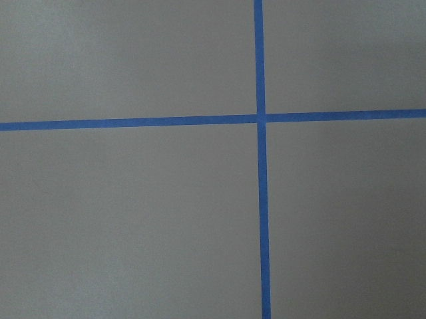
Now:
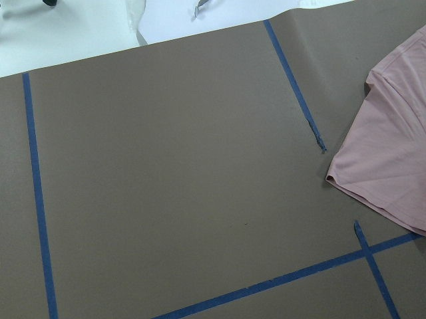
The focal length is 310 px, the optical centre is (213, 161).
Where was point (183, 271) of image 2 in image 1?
[403, 75]
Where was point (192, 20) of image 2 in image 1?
out of view
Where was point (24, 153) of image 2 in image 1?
out of view
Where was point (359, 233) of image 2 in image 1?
out of view
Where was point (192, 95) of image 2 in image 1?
out of view
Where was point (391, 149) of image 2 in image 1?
out of view
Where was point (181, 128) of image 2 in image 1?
out of view
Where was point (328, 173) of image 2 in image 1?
out of view
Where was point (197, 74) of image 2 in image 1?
out of view
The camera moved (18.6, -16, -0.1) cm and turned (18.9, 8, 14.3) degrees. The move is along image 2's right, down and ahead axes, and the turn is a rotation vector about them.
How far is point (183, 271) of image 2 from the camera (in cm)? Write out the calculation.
Match in image 1: (403, 75)
Lens distortion: small
With the camera's turn undone = (403, 75) rotated by (-18.9, -8, -14.3) degrees = (328, 147)
Disparity in x = 328 - 183 = 145 px
Pixels from centre = 328 - 213 = 115 px
Depth = (focal length × move right - pixels from centre × move ahead) / disparity = (310 × 18.6 - 115 × (-0.1)) / 145 = (5766 - (-11.5)) / 145 = 5777.5 / 145 = 39.8 cm
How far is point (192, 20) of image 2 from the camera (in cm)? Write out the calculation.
Match in image 1: out of view, so can't triangulate
Depth ≈ 65.5 cm
